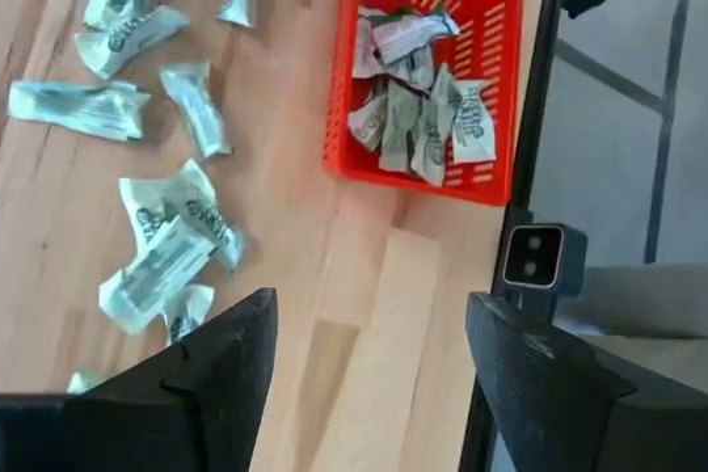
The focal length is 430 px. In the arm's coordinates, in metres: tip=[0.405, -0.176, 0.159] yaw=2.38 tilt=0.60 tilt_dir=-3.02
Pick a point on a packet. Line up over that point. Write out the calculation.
Packet: at (96, 110)
Going straight down, the gripper lands at: (252, 297)
Gap right in the picture: about -0.085 m
Gap up in the picture: about 0.097 m
Picture right, in the arm's axes = (cos(yaw), sin(yaw)) = (cos(2.38), sin(2.38)) = (-0.724, 0.690)
Picture up, in the arm's axes = (-sin(yaw), cos(yaw)) = (-0.690, -0.724)
Move = gap right * picture right + gap up * picture up = -0.085 * (-0.724, 0.690) + 0.097 * (-0.690, -0.724) = (-0.005, -0.129) m
New position = tip + move = (0.405, -0.176) + (-0.005, -0.129) = (0.400, -0.305) m
Distance to move = sqrt((-0.005)^2 + (-0.129)^2) = 0.129 m
Lined up already (within 0.02 m)? 0.129 >= 0.02, so no
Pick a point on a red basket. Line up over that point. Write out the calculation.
Red basket: at (481, 53)
Going straight down, the gripper lands at: (252, 297)
Gap right in the picture: about 0.140 m
Gap up in the picture: about 0.162 m
Picture right, in the arm's axes = (cos(yaw), sin(yaw)) = (cos(2.38), sin(2.38)) = (-0.724, 0.690)
Picture up, in the arm's axes = (-sin(yaw), cos(yaw)) = (-0.690, -0.724)
Move = gap right * picture right + gap up * picture up = 0.140 * (-0.724, 0.690) + 0.162 * (-0.690, -0.724) = (-0.213, -0.021) m
New position = tip + move = (0.405, -0.176) + (-0.213, -0.021) = (0.192, -0.197) m
Distance to move = sqrt((-0.213)^2 + (-0.021)^2) = 0.214 m
Lined up already (within 0.02 m)? 0.214 >= 0.02, so no
